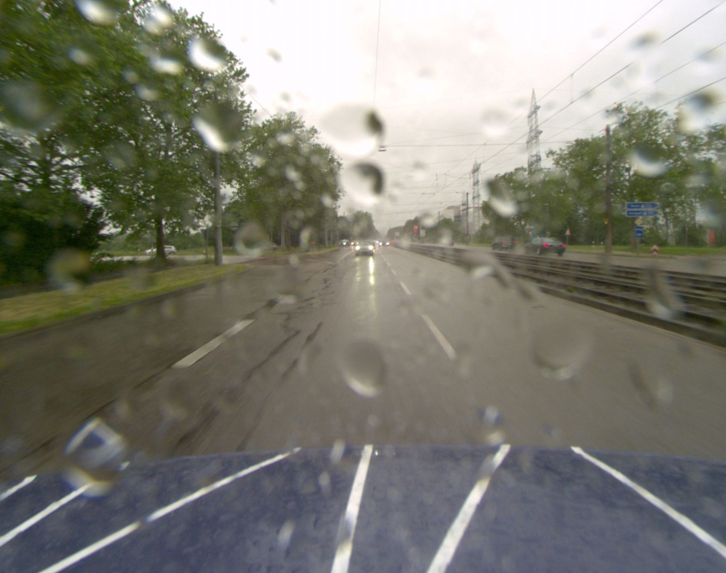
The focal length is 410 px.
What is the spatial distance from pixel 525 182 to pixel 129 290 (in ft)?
201

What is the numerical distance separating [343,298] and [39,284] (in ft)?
49.4

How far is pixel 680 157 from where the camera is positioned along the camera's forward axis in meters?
36.6

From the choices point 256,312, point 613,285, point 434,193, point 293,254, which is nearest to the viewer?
point 256,312

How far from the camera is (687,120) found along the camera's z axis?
3562 cm

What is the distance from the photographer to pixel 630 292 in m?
11.0

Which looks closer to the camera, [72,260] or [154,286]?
[154,286]

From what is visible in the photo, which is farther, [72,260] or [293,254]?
[293,254]

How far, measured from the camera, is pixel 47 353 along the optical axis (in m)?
6.71

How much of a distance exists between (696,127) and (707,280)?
1362 inches

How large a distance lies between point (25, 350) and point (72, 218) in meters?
18.2

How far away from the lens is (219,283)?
1697cm

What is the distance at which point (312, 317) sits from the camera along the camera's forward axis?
8.98 metres

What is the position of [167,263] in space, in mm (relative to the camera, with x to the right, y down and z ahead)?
(-14832, -1872, 31073)

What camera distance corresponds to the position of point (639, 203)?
1247 inches

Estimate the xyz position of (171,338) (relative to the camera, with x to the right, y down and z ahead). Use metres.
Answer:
(-3.43, 0.90, 7.48)

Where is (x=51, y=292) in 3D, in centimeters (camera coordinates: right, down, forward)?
(-1122, 17, 1491)

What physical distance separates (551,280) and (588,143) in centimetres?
3226

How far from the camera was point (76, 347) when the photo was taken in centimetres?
700

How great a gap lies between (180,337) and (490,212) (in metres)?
74.7

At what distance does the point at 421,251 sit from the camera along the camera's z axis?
38617 millimetres

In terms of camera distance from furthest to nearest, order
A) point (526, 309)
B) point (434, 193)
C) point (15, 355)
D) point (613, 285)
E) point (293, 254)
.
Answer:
1. point (293, 254)
2. point (434, 193)
3. point (613, 285)
4. point (526, 309)
5. point (15, 355)
